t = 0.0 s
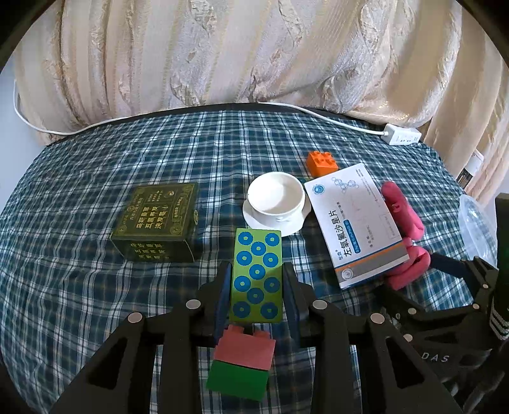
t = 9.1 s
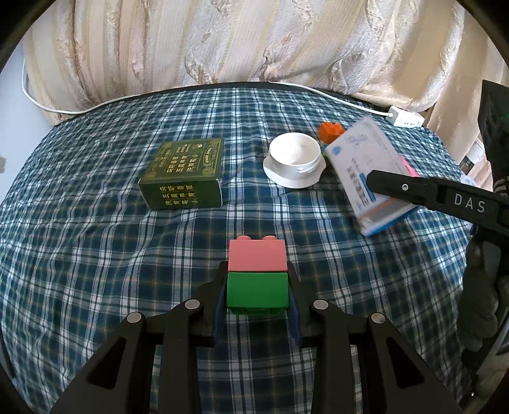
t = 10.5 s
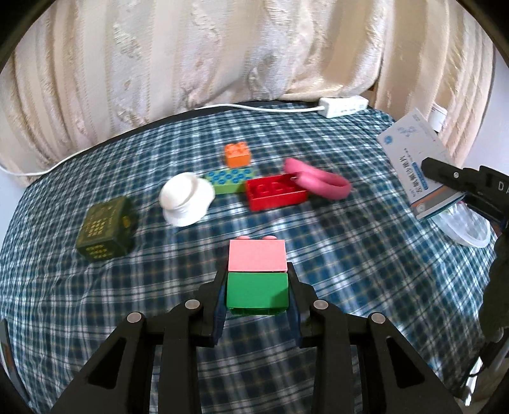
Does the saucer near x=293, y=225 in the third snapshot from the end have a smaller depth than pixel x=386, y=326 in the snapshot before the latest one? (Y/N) N.
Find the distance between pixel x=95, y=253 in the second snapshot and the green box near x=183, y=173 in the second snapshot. Approximately 4.2in.
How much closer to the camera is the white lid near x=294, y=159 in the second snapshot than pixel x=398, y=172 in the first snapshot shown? 3.9in.
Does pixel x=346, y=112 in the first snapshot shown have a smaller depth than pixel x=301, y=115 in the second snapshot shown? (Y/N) N.
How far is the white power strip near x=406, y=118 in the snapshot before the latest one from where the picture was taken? Approximately 13.1in.
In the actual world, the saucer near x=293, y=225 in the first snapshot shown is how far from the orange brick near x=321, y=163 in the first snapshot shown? Approximately 4.1in.
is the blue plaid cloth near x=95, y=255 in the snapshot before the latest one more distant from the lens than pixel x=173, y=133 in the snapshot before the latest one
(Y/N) N.
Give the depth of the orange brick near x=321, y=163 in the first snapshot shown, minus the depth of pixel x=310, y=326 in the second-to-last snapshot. 6.2in.
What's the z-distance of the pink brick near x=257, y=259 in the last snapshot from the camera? Approximately 4.1in.
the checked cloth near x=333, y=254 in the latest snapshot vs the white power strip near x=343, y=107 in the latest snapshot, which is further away The white power strip.
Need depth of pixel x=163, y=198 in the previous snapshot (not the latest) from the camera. Approximately 5.7in.
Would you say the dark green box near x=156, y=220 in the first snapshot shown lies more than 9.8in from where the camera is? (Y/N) N.
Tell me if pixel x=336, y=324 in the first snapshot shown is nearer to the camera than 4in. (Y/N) Y.
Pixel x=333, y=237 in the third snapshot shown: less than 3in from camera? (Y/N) N.
